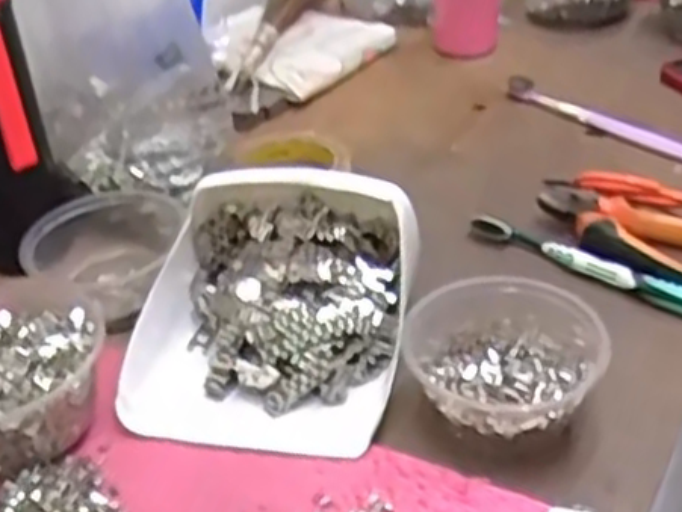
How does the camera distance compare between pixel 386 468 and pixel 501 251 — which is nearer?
pixel 386 468

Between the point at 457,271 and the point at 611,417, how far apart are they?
19.3 centimetres

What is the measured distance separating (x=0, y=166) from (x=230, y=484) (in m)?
0.285

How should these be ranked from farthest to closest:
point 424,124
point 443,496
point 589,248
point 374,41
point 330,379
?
point 374,41, point 424,124, point 589,248, point 330,379, point 443,496

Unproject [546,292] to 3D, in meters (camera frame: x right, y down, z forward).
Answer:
(0.115, 0.020, 0.557)

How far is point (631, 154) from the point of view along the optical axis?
785mm

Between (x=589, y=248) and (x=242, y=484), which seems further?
(x=589, y=248)

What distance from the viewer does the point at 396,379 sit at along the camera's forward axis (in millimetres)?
541

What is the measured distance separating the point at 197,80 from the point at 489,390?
1.082ft

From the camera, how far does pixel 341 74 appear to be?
0.910 metres

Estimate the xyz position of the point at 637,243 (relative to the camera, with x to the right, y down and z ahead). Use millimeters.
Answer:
(192, -8, 642)

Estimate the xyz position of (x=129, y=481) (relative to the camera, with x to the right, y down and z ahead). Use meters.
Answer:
(-0.110, 0.117, 0.517)

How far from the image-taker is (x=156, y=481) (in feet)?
1.694

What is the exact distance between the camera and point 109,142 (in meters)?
0.720

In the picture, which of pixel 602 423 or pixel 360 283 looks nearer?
pixel 602 423

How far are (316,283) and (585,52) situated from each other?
0.479m

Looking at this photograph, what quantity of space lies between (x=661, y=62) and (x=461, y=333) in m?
0.442

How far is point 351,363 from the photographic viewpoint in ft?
1.840

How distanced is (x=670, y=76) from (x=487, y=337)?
1.330 feet

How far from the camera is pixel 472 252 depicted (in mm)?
690

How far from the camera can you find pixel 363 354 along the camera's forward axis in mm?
564

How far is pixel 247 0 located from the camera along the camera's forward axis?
1.082m

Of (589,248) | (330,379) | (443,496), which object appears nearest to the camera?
(443,496)
